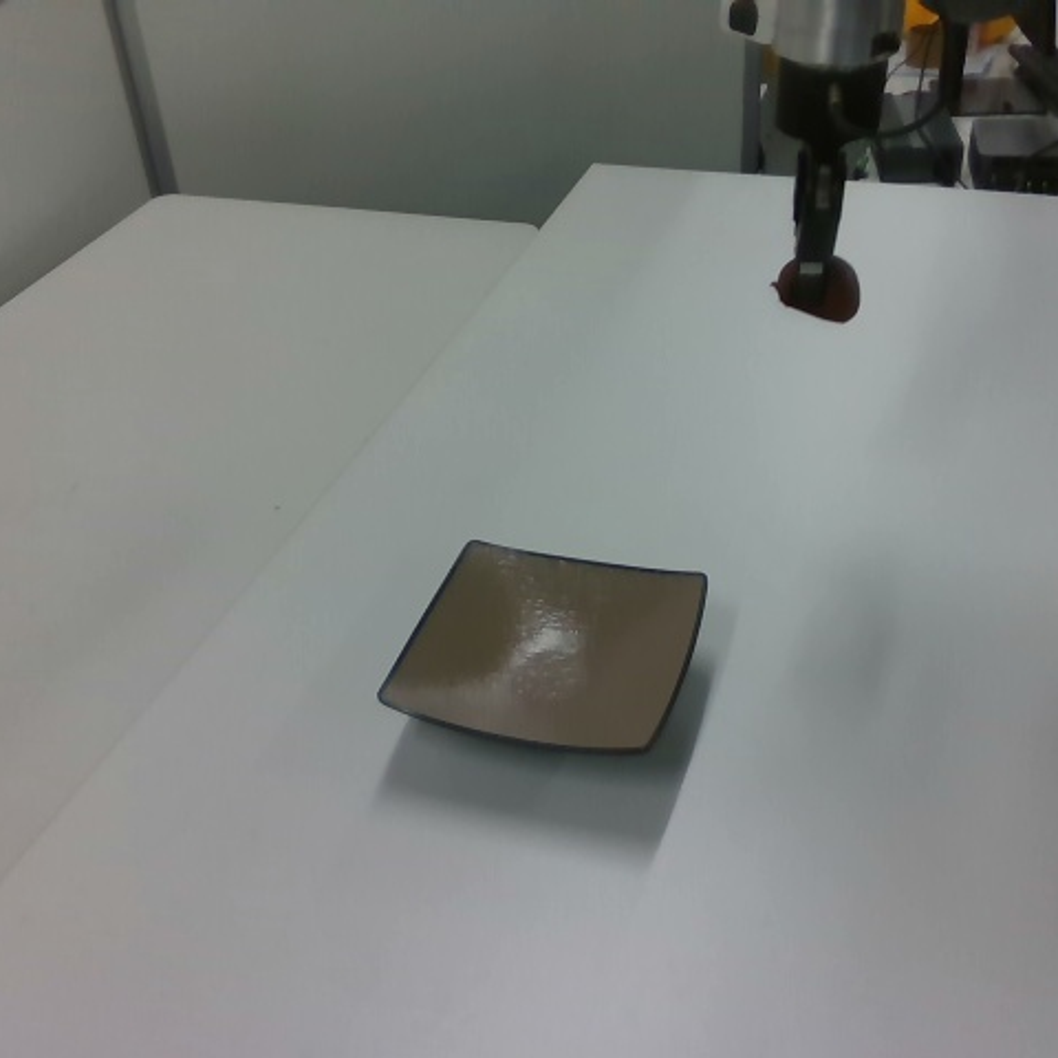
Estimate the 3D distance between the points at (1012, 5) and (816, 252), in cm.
23.3
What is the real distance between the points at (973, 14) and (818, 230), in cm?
19.4
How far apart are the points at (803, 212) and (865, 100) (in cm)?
8.4
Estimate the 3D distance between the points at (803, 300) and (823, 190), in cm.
10.6
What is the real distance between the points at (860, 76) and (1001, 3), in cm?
15.3
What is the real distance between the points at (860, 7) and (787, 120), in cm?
9.2
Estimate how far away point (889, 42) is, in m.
0.89
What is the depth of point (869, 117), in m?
0.94
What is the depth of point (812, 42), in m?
0.90
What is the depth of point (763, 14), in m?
0.93
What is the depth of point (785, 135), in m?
0.95
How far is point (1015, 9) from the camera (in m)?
0.79
